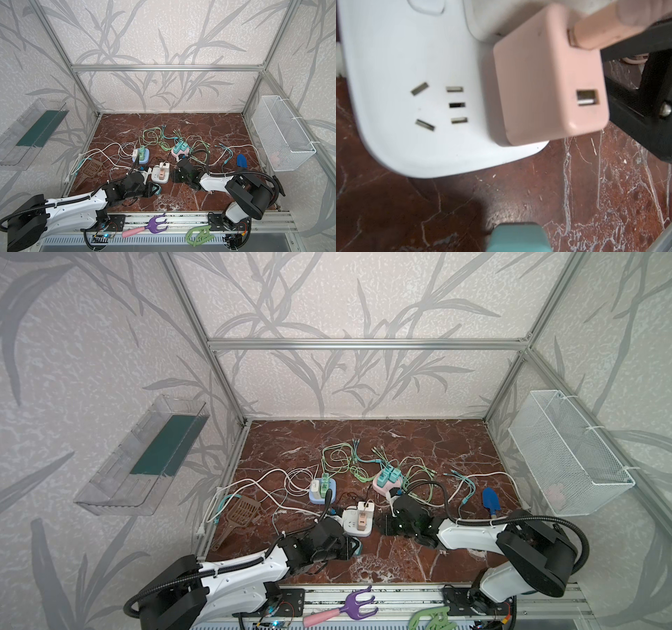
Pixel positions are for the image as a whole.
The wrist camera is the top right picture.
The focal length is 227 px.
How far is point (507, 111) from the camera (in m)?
0.091
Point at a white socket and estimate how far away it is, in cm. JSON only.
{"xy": [410, 79], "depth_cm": 8.8}
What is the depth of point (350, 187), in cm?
10.0
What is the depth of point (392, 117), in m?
0.084
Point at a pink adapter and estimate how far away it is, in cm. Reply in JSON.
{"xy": [550, 79], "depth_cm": 7.2}
